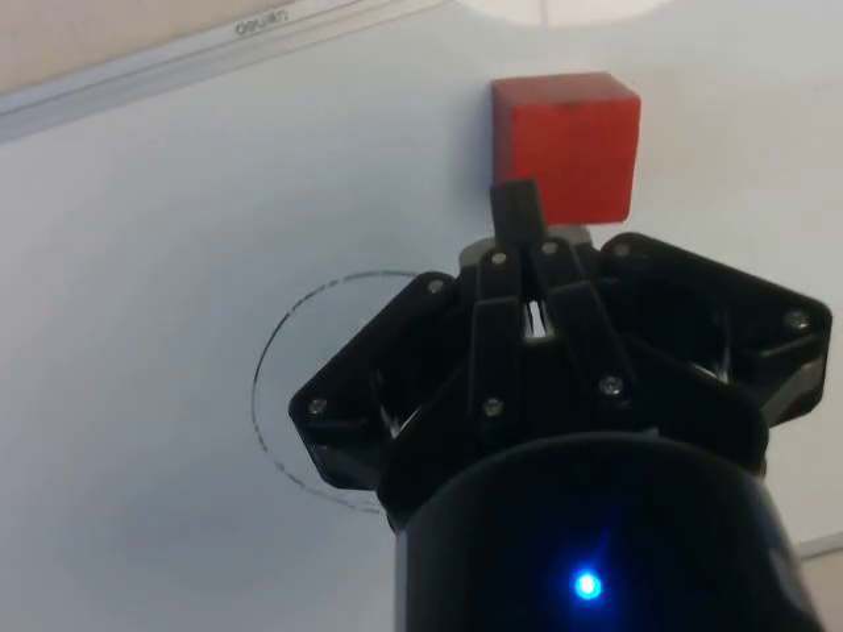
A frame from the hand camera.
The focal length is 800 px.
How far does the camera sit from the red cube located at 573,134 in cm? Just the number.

29.7

